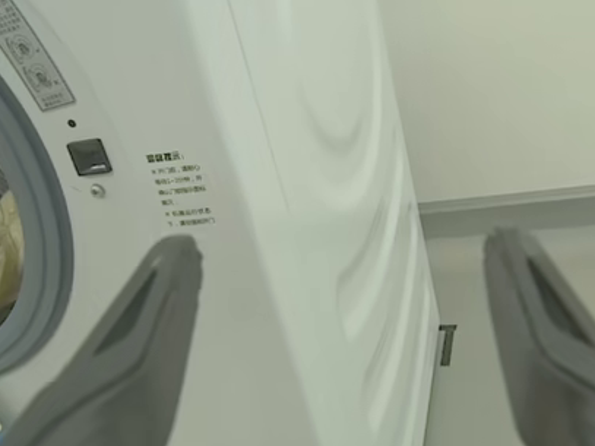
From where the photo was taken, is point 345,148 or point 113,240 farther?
point 345,148

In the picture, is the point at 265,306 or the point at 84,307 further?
the point at 84,307

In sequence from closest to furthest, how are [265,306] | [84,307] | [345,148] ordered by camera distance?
[265,306] < [84,307] < [345,148]

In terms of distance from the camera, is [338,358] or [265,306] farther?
[338,358]

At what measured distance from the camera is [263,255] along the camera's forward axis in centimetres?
41.4

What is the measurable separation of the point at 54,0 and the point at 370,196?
13.24 inches

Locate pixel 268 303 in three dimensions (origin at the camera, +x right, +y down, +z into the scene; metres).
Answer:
(-0.016, 0.046, 0.427)

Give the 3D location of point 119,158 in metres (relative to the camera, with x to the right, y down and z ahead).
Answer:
(-0.101, -0.037, 0.420)

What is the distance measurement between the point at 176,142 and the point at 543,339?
0.309 metres

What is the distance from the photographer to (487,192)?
1070mm

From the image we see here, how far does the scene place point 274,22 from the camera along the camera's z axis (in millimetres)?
441

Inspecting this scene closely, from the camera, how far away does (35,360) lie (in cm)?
53.9

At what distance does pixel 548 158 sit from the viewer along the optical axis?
3.351 feet

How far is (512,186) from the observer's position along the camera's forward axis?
3.464ft

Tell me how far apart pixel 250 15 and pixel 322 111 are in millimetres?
128

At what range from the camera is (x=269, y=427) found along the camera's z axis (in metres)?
0.482

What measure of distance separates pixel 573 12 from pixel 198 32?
0.718 m

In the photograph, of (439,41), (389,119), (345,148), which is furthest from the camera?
(439,41)

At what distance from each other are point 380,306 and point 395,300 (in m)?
0.051

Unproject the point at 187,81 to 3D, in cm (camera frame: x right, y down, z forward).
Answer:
(-5.5, -7.2, 36.4)

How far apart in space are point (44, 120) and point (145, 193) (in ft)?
0.247

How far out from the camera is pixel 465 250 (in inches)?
42.76

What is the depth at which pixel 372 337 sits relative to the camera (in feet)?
1.993
